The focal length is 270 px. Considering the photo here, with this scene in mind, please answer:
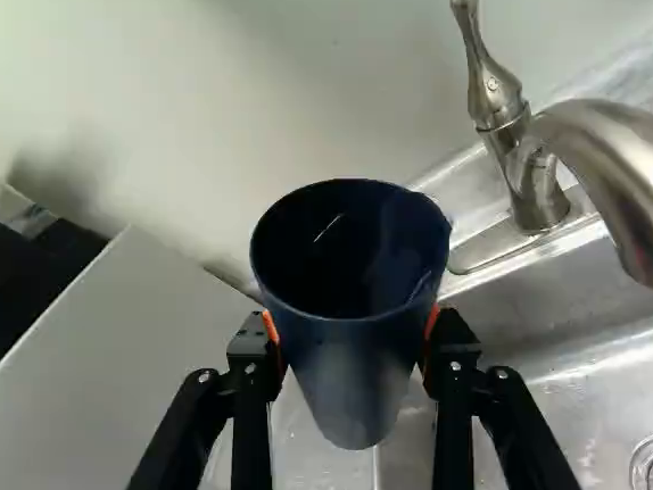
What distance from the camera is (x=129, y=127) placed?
1.351ft

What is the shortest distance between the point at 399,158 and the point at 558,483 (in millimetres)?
385

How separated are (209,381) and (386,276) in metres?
0.098

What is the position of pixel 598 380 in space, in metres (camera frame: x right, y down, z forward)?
(0.376, 0.188, 0.333)

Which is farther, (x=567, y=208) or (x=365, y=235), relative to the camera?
(x=567, y=208)

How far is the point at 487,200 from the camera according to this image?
38.9 cm

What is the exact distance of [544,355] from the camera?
0.374 m

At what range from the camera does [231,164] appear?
43.3cm

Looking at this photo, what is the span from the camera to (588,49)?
28.7 centimetres

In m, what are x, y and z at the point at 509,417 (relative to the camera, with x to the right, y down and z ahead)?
(0.070, 0.066, 0.096)

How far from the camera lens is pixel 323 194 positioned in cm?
13.0

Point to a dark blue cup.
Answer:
(357, 375)

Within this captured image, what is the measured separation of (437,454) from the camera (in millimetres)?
86

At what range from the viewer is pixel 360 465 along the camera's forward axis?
0.952ft

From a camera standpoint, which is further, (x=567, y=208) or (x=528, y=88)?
(x=528, y=88)

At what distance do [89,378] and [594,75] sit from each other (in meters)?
0.676

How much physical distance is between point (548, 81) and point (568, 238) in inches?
7.80

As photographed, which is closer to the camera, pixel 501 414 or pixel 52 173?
pixel 501 414
